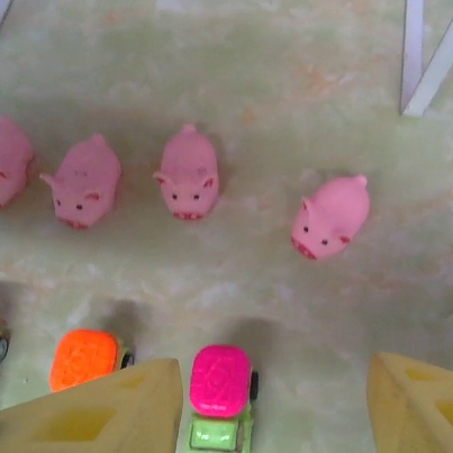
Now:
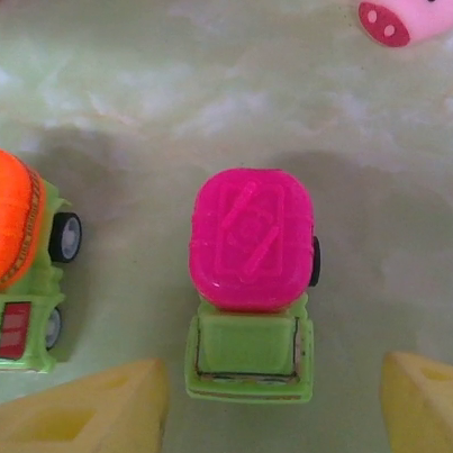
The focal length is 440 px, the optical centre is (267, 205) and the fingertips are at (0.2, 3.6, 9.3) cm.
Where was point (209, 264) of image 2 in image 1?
[199, 396]
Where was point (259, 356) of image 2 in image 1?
[221, 441]
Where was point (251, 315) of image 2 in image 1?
[218, 420]
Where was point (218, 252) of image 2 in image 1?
[203, 390]
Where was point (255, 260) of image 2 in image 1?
[219, 395]
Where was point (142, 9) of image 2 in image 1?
[171, 230]
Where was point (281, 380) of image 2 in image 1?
out of view
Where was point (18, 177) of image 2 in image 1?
[112, 347]
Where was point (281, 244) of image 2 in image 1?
[231, 388]
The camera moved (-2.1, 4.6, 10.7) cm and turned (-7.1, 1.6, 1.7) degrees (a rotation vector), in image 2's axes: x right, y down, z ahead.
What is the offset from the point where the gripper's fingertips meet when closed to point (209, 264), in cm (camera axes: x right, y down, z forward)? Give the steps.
Same point in image 1: (199, 396)
Lens distortion: small
With the camera's turn undone = (199, 396) rotated by (7.1, -1.6, -1.7) degrees = (194, 337)
Shift in y = 337 - 264 = 73 px
Pixels from centre = 337 - 205 = 132 px
Depth = (focal length · move down - pixels from centre · move ahead) / shift = (440 · 4.6 - 132 · 10.7) / 73 = (2024 - 1412.4) / 73 = 611.6 / 73 = 8.4 cm
Right of the camera = (x - centre x) · depth / focal length = (209 - 267) · 8.4 / 440 = -1.1 cm
Down from the camera = (y - centre y) · depth / focal length = (264 - 205) · 8.4 / 440 = 1.1 cm
From the fingertips = (right, down, depth) - fingertips = (-1.1, 1.1, 8.4) - (0.2, 3.6, 9.3) = (-1.3, -2.5, -0.9) cm
Is that point where the fingertips would close? no
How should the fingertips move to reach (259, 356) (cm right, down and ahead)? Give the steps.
Same point in image 1: (221, 441)
Lens distortion: small
With the camera's turn undone = (221, 441) rotated by (7.1, -1.6, -1.7) degrees = (217, 377)
Shift in x = 217 - 259 = -42 px
Pixels from centre = 217 - 267 = -50 px
Depth = (focal length · move right - pixels from centre · move ahead) / shift = (440 · (-2.1) - (-50) · 10.7) / (-42) = (-924 - (-535)) / (-42) = -389 / (-42) = 9.3 cm
Right of the camera = (x - centre x) · depth / focal length = (259 - 267) · 9.3 / 440 = -0.2 cm
Down from the camera = (y - centre y) · depth / focal length = (356 - 205) · 9.3 / 440 = 3.2 cm
From the fingertips = (right, down, depth) - fingertips = (-0.2, 3.2, 9.3) - (0.2, 3.6, 9.3) = (-0.4, -0.4, 0.0) cm
Is that point where the fingertips would close? yes
